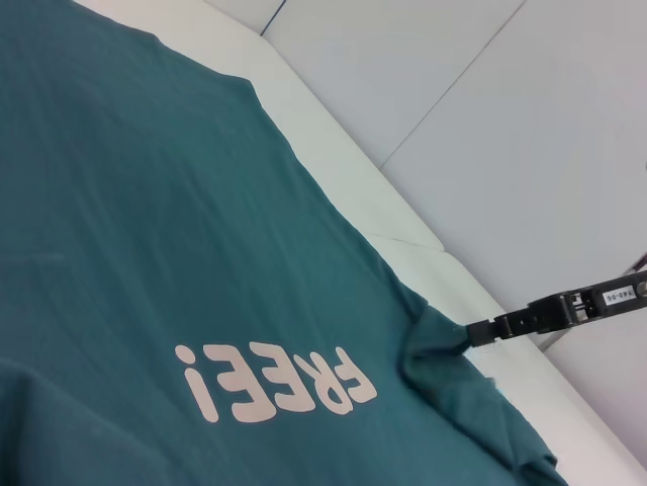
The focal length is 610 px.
farther from viewpoint pixel x=85, y=324 vs pixel x=638, y=171: Pixel x=638, y=171
farther from viewpoint pixel x=19, y=260 vs pixel x=122, y=145: Pixel x=122, y=145
farther from viewpoint pixel x=86, y=173 vs pixel x=122, y=311: Pixel x=86, y=173
depth reading for pixel x=86, y=270: 34.6 cm
d(pixel x=19, y=260, pixel x=86, y=270): 3.7 cm
